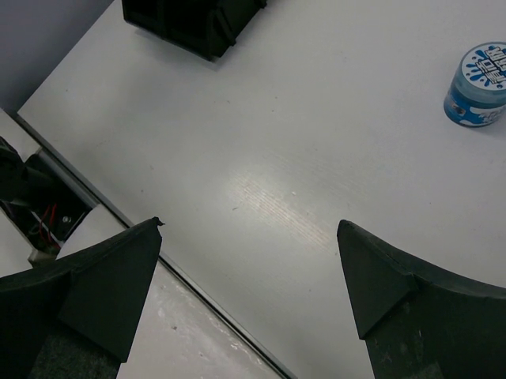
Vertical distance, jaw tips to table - 241 millimeters.
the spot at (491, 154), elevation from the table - 0 millimeters.
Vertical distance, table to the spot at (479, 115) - 28 millimeters.
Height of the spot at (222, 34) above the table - 33 millimeters.
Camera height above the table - 380 millimeters.
